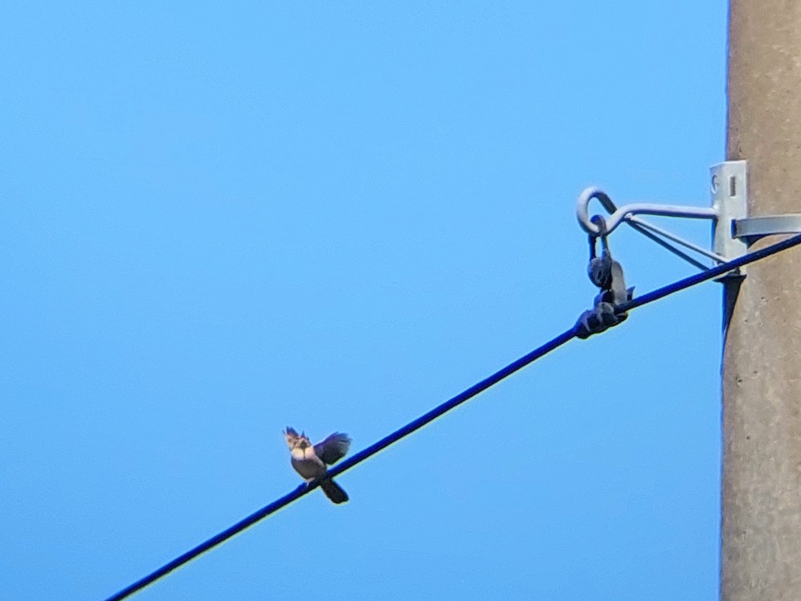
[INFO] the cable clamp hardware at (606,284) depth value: 2.9 m
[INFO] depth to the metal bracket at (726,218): 2.9 m
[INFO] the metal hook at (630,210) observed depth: 2.9 m
